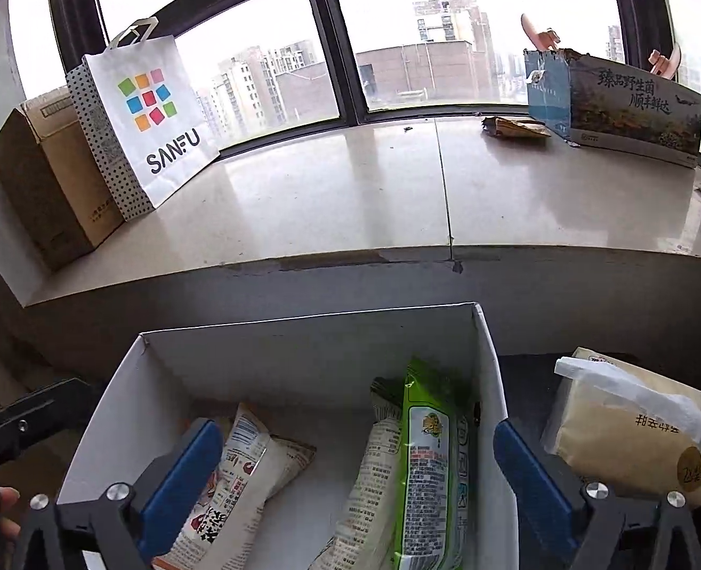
camera depth of the cream printed snack bag at <354, 535> (mm) = 153
camera depth of the spot at <280, 155> (mm) = 605
camera depth of the spot at <569, 104> (mm) = 362
camera depth of the spot at <599, 167> (mm) = 321
